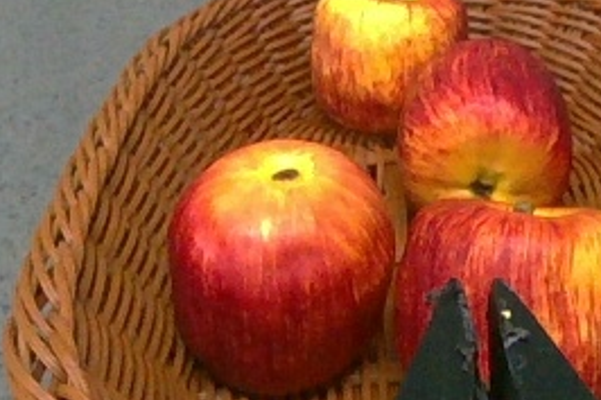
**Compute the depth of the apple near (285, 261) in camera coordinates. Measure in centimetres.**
The apple near (285, 261) sits about 24.5 cm away.

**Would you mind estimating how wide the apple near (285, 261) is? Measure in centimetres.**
Somewhere near 6.4 cm.

